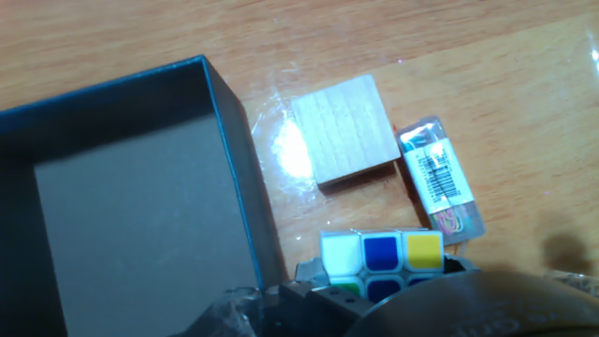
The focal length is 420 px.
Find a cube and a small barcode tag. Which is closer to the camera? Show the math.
Cube: pixel (381, 242), depth ≈ 16.6 cm
Small barcode tag: pixel (433, 164), depth ≈ 22.5 cm
Compare the depths: 16.6 < 22.5
Answer: cube
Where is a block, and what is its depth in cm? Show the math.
Position in the image: (343, 125)
Opposite edges: (331, 87), (359, 171)
Apparent span = √((359 − 331)² + (171 − 87)²) = 89 px
Actual span ≈ 4.9 cm
Depth = focal length × actual span ÷ apparent span = 420 × 4.9 ÷ 89 = 23.1 cm
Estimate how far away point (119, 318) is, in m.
0.28
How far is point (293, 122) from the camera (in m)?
0.28
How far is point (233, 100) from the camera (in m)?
0.26
